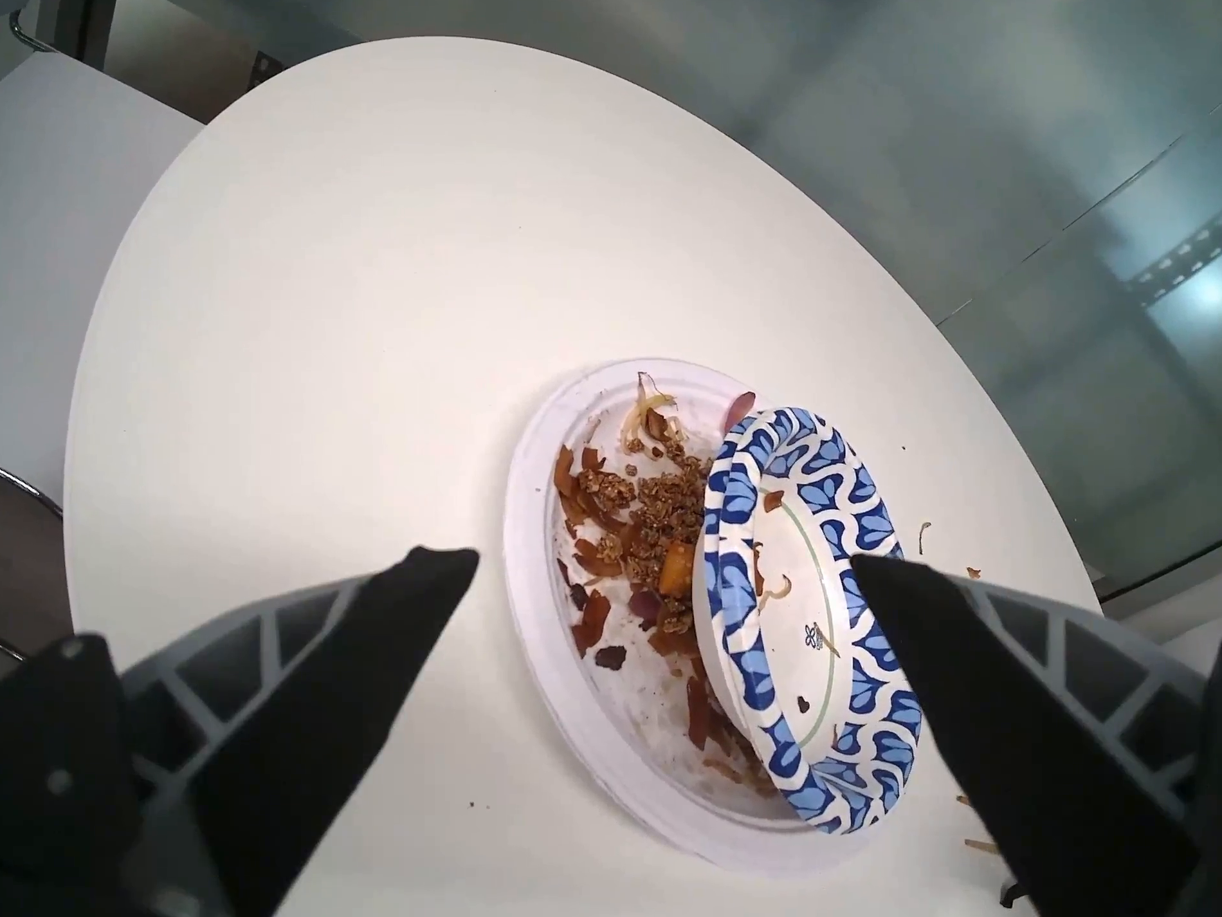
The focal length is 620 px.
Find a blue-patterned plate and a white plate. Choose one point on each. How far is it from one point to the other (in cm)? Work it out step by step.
Blue-patterned plate: pixel (793, 612), depth: about 31.7 cm
White plate: pixel (530, 548), depth: about 24.0 cm
Difference in the image plane: about 12.9 cm
Depth difference = 31.7 - 24.0 = 7.7 cm
Straight-line distance = sqrt(difference in the image plane^2 + depth difference^2) = sqrt(12.9^2 + 7.7^2) = 15.0 cm
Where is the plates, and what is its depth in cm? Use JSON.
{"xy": [720, 582], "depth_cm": 21.0}
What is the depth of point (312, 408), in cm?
23.5
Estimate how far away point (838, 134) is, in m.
0.864
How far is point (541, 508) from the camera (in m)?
0.252
